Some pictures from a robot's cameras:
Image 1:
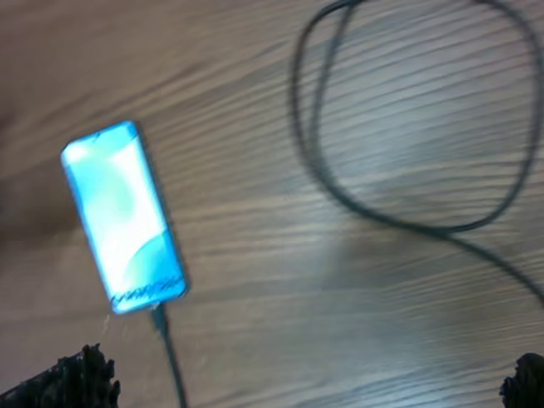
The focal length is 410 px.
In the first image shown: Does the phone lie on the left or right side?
left
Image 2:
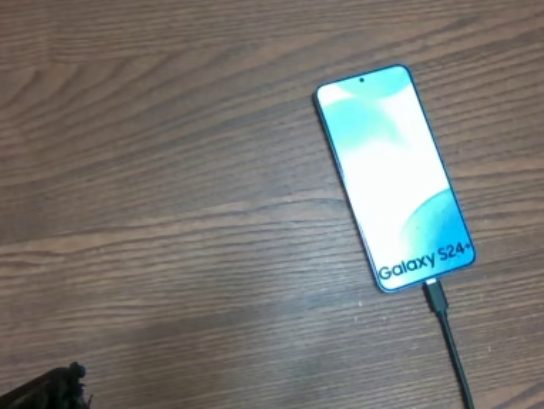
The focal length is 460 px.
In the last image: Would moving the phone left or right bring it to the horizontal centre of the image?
left
